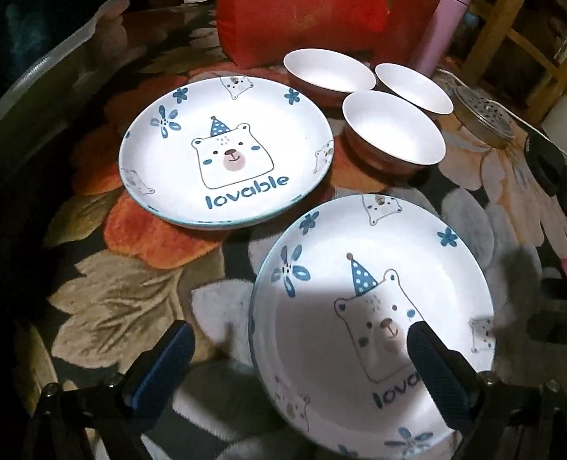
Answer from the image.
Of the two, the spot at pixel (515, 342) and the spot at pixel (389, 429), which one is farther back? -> spot at pixel (515, 342)
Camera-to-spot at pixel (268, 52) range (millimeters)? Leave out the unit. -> 320
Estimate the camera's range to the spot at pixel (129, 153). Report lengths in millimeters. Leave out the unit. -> 200
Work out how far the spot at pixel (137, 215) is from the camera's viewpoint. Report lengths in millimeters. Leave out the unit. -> 207
